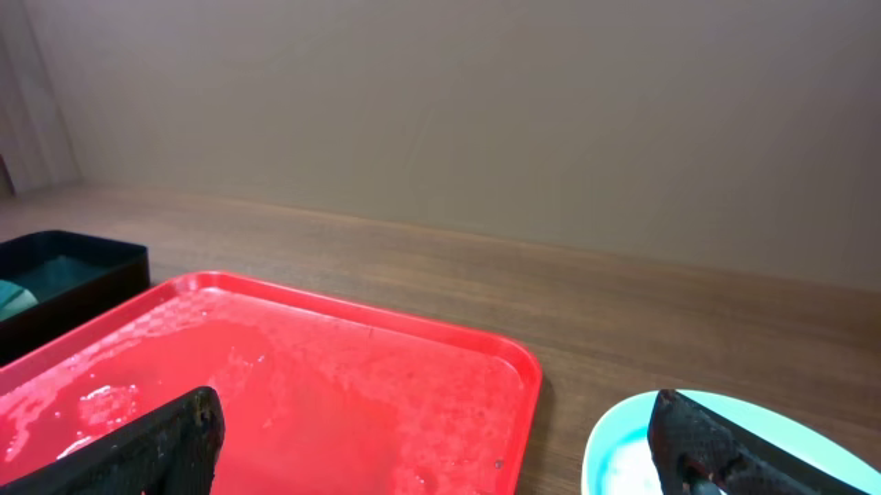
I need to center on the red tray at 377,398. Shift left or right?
Pretty sure it's left.
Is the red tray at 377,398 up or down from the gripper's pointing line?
It's down.
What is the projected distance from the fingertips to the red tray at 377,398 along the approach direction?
19.7 cm more.
